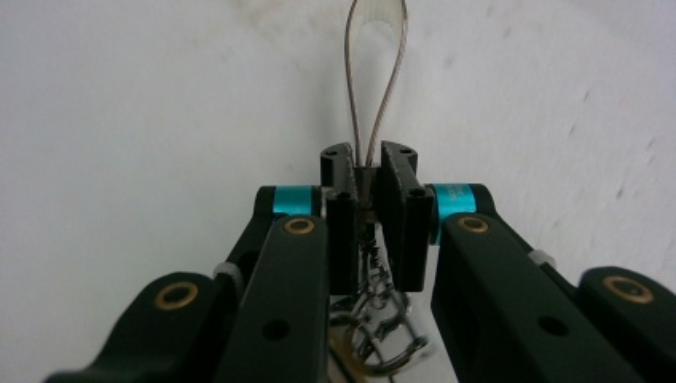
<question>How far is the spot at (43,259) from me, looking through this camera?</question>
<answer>~4.4in</answer>
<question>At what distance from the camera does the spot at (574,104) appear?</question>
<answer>~5.2in</answer>
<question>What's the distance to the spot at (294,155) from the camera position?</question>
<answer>~5.0in</answer>
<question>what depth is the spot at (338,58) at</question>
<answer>~5.6in</answer>
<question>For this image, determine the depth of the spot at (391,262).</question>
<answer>~3.8in</answer>
